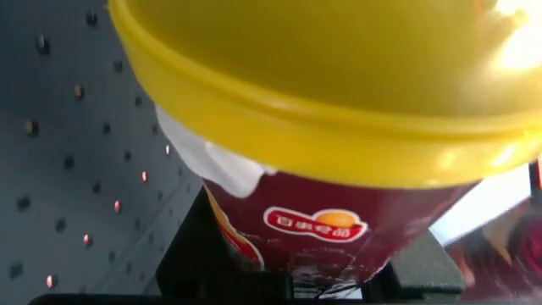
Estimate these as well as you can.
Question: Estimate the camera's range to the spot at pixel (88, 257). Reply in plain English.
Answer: The camera is separated from the spot at pixel (88, 257) by 16.2 centimeters.

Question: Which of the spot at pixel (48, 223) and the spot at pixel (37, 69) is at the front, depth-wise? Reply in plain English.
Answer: When the spot at pixel (48, 223) and the spot at pixel (37, 69) are compared by distance to the camera, the closer is the spot at pixel (37, 69).

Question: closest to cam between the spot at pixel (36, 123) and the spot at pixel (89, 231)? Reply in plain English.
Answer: When the spot at pixel (36, 123) and the spot at pixel (89, 231) are compared by distance to the camera, the closer is the spot at pixel (36, 123).

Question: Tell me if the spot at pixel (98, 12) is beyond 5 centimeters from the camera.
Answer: yes

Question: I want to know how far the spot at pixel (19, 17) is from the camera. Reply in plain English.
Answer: The spot at pixel (19, 17) is at a depth of 10.1 centimeters.

